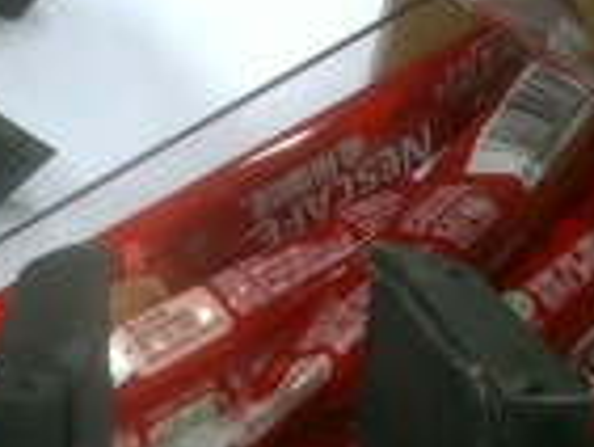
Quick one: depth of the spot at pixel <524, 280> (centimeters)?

14.6 centimeters.

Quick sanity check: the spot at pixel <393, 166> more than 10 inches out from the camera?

No

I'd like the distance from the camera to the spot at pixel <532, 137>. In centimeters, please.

Maybe 15.2 centimeters.

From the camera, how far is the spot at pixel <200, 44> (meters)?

The spot at pixel <200, 44> sits about 0.290 meters away.

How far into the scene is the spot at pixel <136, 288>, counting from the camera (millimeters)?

Close to 141 millimeters.

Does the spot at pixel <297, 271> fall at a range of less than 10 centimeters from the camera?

No

